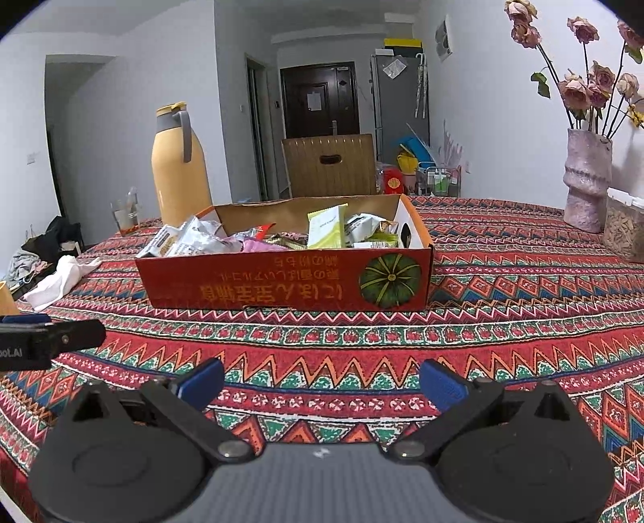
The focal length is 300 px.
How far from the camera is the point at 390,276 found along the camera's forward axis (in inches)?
10.57

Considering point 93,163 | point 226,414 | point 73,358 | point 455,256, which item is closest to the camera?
point 226,414

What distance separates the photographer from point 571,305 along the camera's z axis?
26.2cm

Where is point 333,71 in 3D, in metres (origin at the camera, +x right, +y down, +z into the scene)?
(0.169, -3.418, 3.757)

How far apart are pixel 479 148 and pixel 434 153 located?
3.907 ft

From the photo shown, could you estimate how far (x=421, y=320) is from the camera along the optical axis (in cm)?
27.5

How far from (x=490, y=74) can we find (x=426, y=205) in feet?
3.82

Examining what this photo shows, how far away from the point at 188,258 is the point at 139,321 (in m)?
0.11

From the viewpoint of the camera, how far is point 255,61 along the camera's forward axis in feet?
9.71

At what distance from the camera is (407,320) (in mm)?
279

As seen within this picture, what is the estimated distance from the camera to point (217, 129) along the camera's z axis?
241.9cm

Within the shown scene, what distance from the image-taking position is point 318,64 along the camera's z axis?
3.70 meters

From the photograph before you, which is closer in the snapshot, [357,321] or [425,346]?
[425,346]

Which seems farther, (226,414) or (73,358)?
(73,358)

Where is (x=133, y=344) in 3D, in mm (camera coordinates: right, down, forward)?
(-202, 57, 270)

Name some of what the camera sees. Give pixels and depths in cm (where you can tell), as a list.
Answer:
- green packet (327, 229): 33.6 cm
- vase (586, 181)

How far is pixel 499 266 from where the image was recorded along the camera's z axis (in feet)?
1.18

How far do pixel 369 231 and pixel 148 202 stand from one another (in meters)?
3.31
